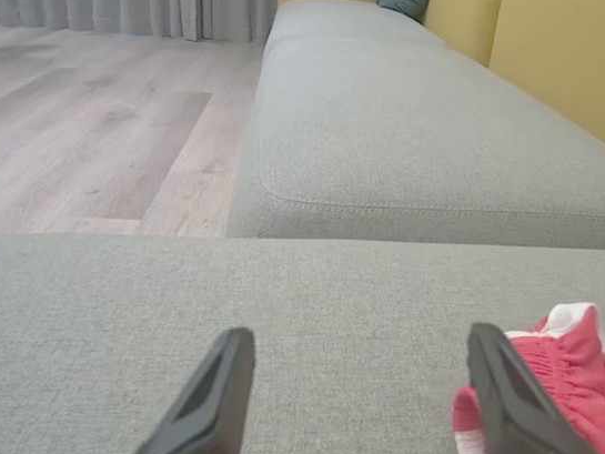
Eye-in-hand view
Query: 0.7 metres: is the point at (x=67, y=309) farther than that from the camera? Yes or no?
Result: No.
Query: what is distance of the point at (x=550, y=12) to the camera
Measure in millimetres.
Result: It's 1183 millimetres away.
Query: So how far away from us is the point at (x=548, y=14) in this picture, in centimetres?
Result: Approximately 118.2 centimetres.
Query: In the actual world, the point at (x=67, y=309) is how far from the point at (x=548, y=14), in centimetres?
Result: Roughly 119.9 centimetres.
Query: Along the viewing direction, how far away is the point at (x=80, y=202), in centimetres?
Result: I'd say 135.3 centimetres.
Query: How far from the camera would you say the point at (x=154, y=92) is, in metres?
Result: Close to 2.340 metres.
